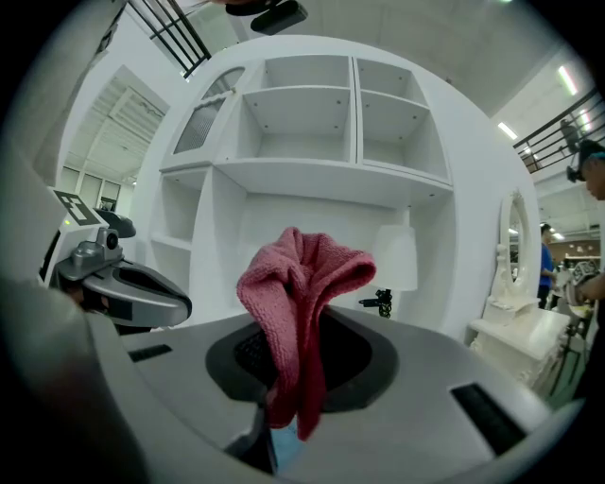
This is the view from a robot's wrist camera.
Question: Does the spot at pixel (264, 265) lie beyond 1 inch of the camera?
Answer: yes

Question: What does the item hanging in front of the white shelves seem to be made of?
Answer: It seems to be made of a soft, textured fabric like terry towelling.

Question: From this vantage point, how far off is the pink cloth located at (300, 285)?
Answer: around 3.6 inches

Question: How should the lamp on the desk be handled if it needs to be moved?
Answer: Hold it by its base, gently.

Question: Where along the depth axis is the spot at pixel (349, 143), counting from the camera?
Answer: around 12.6 inches

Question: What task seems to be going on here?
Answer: A gripper seems to be picking up or moving a piece of fabric.

